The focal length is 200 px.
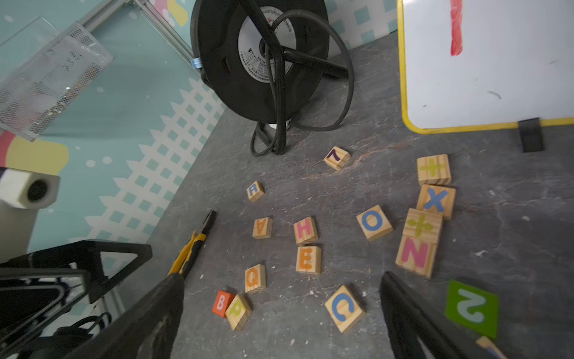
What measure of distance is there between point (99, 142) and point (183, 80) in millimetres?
340

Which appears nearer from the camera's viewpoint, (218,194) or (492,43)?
(492,43)

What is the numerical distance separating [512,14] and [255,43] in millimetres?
305

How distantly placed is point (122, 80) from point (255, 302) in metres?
0.728

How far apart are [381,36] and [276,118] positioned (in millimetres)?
297

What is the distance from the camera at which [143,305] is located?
0.069 metres

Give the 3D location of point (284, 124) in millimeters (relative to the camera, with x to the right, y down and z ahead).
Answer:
(4, -89, 386)

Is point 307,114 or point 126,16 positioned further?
point 126,16

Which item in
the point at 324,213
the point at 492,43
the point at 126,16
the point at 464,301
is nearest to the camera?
the point at 464,301

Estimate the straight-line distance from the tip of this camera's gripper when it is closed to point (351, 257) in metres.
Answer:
0.184

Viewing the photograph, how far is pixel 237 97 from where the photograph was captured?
356 millimetres

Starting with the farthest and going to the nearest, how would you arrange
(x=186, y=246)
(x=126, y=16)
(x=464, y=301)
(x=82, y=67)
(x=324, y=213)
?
(x=126, y=16) → (x=82, y=67) → (x=186, y=246) → (x=324, y=213) → (x=464, y=301)

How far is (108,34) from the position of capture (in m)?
0.609

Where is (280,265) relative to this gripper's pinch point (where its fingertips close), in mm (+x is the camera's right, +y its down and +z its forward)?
(-3, 78, 209)

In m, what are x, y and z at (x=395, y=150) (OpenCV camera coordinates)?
(0.164, -0.032, 0.288)

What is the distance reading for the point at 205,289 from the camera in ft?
1.218

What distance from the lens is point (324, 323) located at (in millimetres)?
231

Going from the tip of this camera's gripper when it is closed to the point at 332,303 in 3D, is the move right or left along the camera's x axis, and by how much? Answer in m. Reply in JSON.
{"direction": "right", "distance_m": 0.056}

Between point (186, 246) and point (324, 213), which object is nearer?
point (324, 213)

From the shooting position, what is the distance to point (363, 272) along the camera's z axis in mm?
234

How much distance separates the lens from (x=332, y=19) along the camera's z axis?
1.620ft

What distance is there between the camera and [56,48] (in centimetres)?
45.7

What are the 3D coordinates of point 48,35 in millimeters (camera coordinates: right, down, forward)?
(-606, -336, 518)

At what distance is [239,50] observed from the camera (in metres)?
0.331

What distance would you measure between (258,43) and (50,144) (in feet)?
2.016

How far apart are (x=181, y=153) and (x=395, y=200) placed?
74.0cm

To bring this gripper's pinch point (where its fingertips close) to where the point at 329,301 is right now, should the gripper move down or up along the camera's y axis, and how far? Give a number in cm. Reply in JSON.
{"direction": "down", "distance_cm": 8.4}
